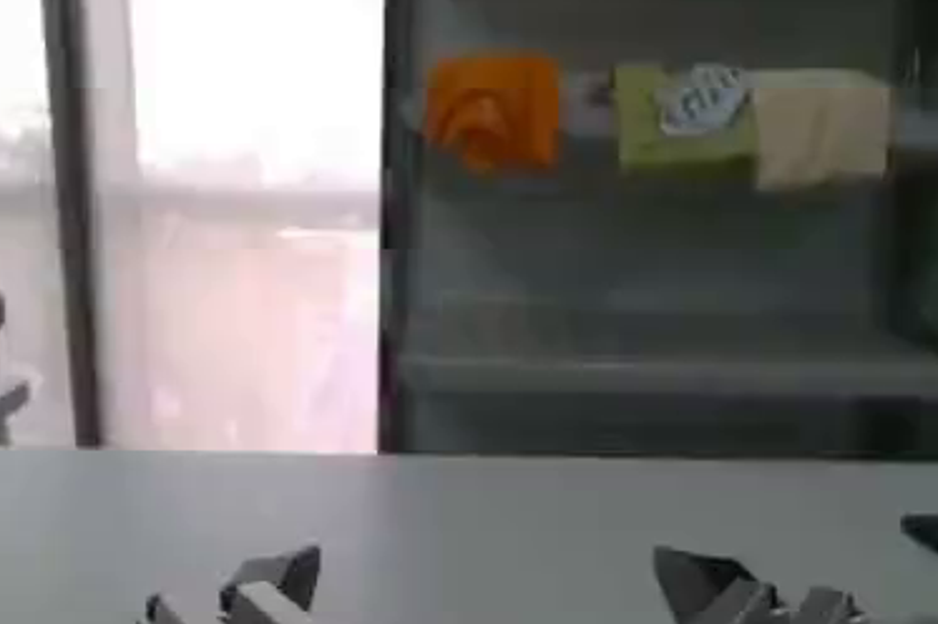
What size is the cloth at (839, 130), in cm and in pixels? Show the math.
True span: about 19.2 cm
Opposite edges: (758, 130), (891, 130)
Span in pixels = 891 - 758 = 133 px
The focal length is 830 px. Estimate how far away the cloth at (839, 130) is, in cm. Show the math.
Distance from the camera = focal length * true span / span in pixels = 830 * 19.2 / 133 = 119.8 cm
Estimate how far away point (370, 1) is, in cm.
163.9
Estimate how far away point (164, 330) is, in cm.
183.0
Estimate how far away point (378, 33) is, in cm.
164.3
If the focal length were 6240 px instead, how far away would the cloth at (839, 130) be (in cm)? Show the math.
Distance from the camera = focal length * true span / span in pixels = 6240 * 19.2 / 133 = 900.8 cm
